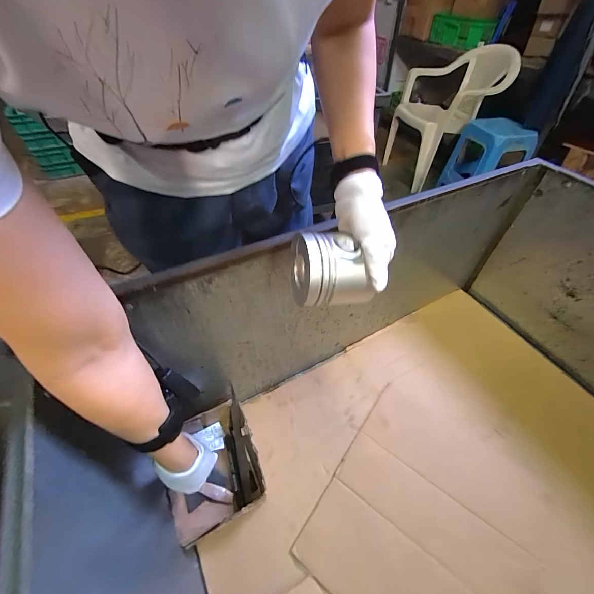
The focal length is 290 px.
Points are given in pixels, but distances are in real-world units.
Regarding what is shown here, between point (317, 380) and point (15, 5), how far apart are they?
77.9 cm

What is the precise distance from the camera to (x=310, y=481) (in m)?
0.646

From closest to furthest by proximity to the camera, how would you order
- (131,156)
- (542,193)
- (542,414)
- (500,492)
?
(131,156) < (500,492) < (542,193) < (542,414)

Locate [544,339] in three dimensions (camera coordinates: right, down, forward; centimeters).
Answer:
(72.1, 12.3, 81.3)

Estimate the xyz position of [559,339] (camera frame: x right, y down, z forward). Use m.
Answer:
(0.732, 0.117, 0.779)

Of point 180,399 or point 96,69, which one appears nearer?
point 96,69

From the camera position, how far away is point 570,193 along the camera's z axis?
659 mm

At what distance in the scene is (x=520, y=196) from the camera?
74.3 cm

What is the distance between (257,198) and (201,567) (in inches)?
26.03

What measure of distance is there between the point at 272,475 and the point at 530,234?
35.39 inches

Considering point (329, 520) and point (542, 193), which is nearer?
point (329, 520)

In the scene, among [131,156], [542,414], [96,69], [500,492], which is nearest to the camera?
[96,69]

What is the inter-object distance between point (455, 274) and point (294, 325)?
24.21 inches

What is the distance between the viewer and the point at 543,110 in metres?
1.305

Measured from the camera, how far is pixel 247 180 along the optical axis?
1.484ft

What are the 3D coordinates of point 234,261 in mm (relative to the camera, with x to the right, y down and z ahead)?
(-94, -55, 446)

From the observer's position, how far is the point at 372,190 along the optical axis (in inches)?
13.62

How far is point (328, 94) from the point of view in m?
0.357

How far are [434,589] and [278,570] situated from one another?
0.285 metres

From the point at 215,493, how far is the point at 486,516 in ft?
1.853

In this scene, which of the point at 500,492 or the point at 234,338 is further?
the point at 500,492

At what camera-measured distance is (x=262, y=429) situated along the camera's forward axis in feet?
2.324

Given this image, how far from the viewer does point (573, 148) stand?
53.10 inches
